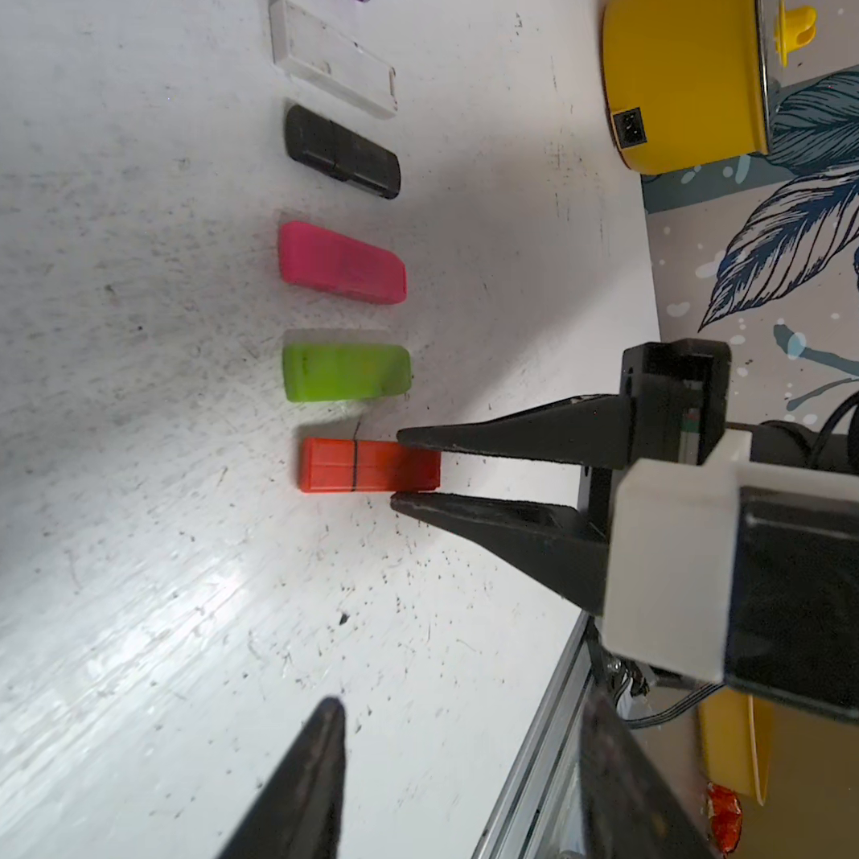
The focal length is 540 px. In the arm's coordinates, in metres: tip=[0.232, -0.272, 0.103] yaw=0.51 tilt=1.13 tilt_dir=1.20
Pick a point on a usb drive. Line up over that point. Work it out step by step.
Usb drive: at (347, 465)
Spot straight below the gripper: (169, 644)
Error right in the image: about 0.050 m
Error up in the image: about 0.046 m
Image right, in the arm's axes = (cos(yaw), sin(yaw)) = (cos(0.51), sin(0.51)) = (0.873, 0.488)
Image up, in the arm's axes = (-sin(yaw), cos(yaw)) = (-0.488, 0.873)
Move = error right * image right + error up * image up = 0.050 * (0.873, 0.488) + 0.046 * (-0.488, 0.873) = (0.021, 0.065) m
Target = tip + move = (0.232, -0.272) + (0.021, 0.065) = (0.253, -0.207) m
Length of the move = sqrt(0.021^2 + 0.065^2) = 0.068 m
Lined up already (within 0.02 m)? 0.068 >= 0.02, so no
